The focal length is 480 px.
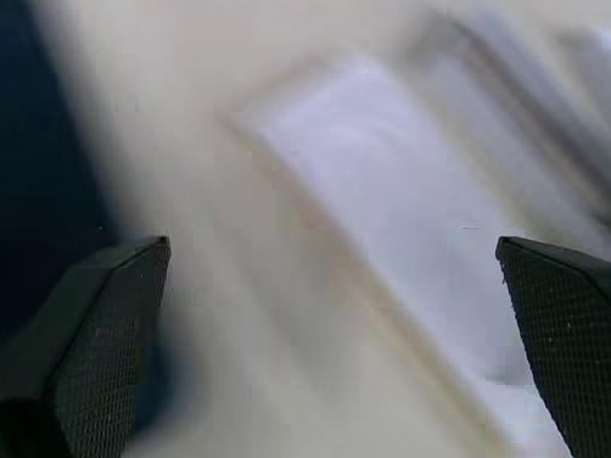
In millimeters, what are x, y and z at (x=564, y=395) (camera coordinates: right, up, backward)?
(42, -27, -79)

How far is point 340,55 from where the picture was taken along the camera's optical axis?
21.6 centimetres

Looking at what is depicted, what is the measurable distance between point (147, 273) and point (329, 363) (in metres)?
0.086

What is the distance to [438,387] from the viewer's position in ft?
0.580

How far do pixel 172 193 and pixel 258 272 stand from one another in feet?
0.122

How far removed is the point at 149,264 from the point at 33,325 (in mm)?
27

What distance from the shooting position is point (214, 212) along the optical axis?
0.507ft

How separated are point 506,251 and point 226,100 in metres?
0.114

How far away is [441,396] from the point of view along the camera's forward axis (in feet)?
0.577

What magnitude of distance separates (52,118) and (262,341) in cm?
8.9

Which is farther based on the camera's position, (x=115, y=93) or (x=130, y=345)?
(x=115, y=93)

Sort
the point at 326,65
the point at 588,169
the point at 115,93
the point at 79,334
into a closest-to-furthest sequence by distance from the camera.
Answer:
the point at 79,334, the point at 115,93, the point at 326,65, the point at 588,169

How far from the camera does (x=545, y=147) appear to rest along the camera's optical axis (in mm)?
285

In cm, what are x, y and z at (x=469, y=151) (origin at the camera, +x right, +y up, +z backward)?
(8.3, 3.9, -24.4)

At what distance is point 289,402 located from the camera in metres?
0.144

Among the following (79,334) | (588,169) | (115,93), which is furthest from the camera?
(588,169)

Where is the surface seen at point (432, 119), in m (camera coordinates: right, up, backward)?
(0.063, 0.054, -0.237)

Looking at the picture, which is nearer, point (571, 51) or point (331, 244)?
point (331, 244)

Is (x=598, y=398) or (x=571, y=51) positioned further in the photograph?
(x=571, y=51)

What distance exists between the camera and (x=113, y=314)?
0.071 metres

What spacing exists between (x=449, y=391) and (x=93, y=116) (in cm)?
15.4

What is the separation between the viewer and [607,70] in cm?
39.4

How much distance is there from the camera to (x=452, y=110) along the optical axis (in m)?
0.250
